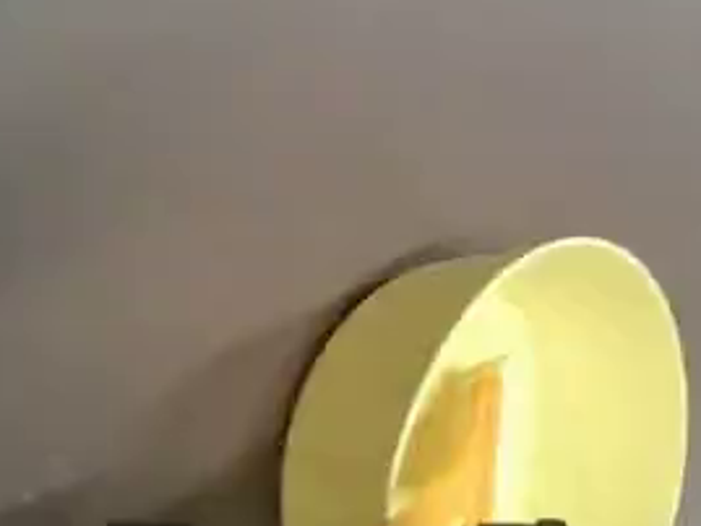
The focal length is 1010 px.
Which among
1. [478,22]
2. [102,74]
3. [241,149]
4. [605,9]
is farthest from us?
[605,9]

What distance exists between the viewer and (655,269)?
0.339 meters

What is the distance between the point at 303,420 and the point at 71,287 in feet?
0.199

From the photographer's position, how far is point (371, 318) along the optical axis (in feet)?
0.736

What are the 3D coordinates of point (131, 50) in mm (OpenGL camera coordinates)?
(-42, 41, -195)

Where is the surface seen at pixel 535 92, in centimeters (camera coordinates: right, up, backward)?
(5.3, 4.9, -28.4)

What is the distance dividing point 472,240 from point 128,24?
11.4 cm

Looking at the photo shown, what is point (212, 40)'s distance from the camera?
0.207 meters

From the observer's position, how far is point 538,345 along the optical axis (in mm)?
274

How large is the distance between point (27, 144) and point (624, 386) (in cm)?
16.7

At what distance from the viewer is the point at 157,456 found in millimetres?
208

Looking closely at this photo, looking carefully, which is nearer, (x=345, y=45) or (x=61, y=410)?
(x=61, y=410)

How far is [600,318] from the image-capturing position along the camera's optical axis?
10.26 inches

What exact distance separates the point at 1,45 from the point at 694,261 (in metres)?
0.261

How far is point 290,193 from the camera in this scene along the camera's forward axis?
0.225m

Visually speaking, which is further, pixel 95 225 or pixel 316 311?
pixel 316 311

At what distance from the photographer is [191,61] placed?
20.4 cm

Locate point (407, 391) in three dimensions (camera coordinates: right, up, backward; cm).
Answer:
(1.1, -2.5, -19.5)

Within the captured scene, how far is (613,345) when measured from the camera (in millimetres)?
265

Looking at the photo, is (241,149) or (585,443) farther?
(585,443)

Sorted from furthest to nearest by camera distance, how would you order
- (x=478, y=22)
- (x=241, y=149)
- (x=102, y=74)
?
1. (x=478, y=22)
2. (x=241, y=149)
3. (x=102, y=74)

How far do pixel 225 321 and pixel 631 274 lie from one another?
0.327ft

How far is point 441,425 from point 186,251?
0.274 ft
